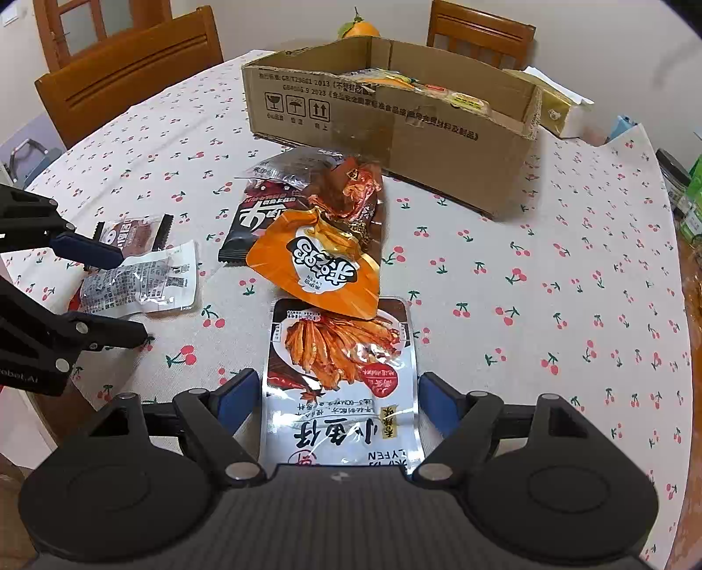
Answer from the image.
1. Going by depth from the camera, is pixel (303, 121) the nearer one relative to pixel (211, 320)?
No
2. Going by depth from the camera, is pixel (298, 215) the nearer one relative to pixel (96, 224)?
Yes
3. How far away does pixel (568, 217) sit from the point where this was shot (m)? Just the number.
0.24
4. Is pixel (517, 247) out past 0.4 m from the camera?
No
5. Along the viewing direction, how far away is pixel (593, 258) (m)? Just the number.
0.22
